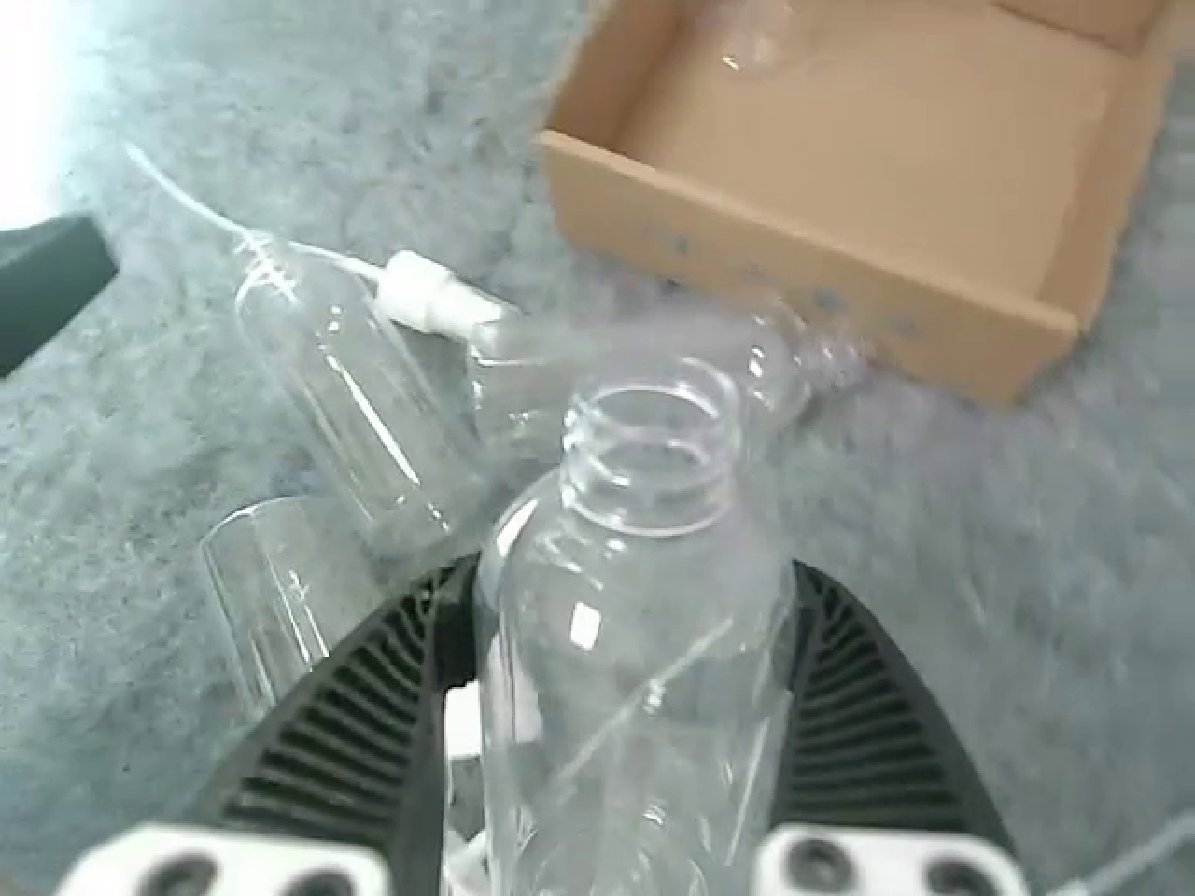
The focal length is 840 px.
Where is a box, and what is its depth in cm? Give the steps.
Location: (803, 262)
Opposite edges: (553, 201), (1130, 201)
Size in pixels = 1130 − 553 = 577 px
Actual size ≈ 17.3 cm
Distance from the camera = focal length × actual size ÷ size in pixels = 840 × 17.3 ÷ 577 = 25.2 cm
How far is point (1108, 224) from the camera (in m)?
0.243
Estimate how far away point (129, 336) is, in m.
0.304
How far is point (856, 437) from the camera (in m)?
0.277
